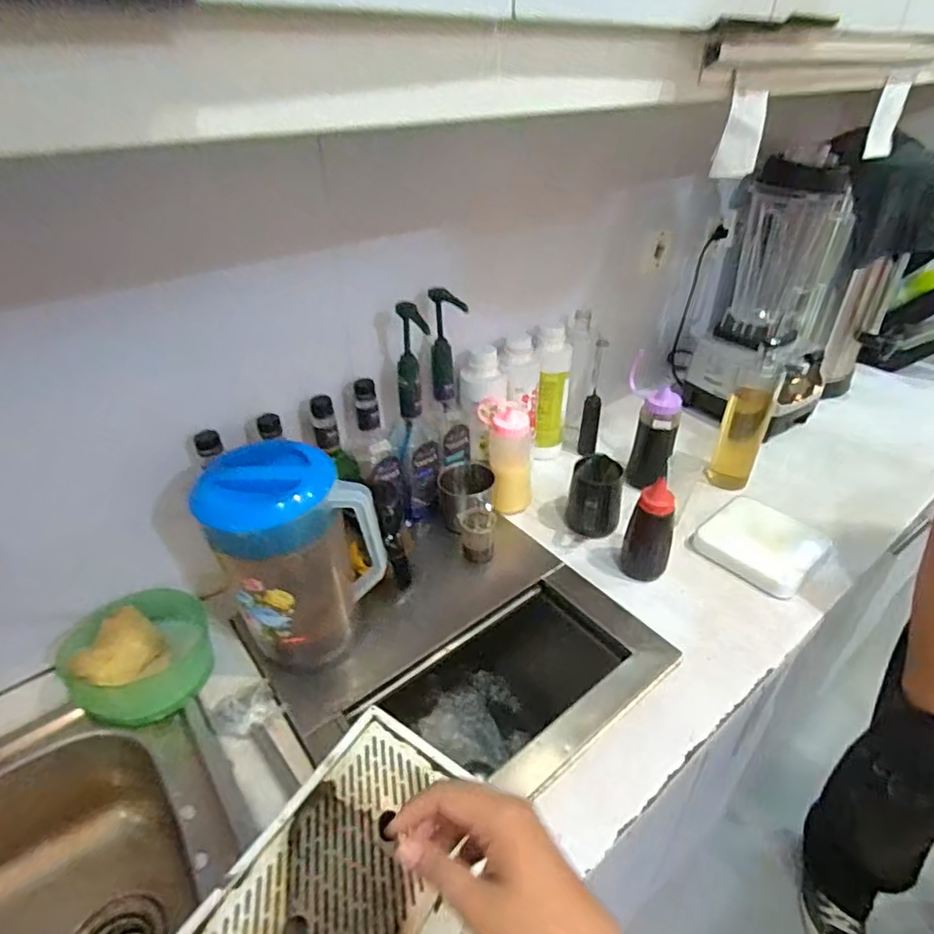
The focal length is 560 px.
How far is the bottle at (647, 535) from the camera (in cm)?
83.3
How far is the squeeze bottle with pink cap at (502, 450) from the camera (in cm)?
95.4
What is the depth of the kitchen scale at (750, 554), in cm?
87.9
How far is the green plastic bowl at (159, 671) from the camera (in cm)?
72.9
